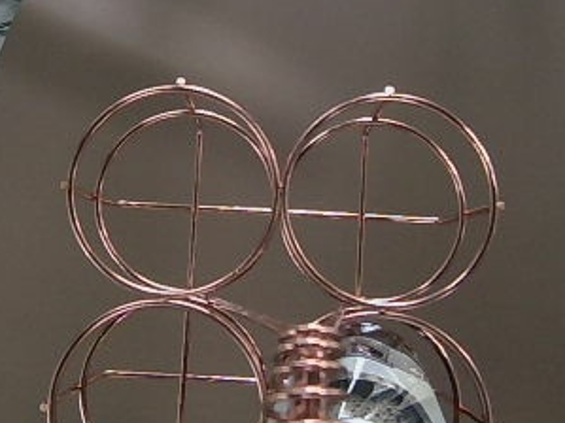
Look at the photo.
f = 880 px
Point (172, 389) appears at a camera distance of 642 mm.
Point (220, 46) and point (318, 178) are 132 mm apart.
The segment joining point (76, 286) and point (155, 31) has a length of 210 mm.
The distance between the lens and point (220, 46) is 684 mm.
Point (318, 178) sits 661 mm from the camera.
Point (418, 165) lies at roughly 657 mm from the camera.
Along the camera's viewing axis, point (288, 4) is 686 mm out.
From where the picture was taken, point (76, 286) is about 660 mm away.
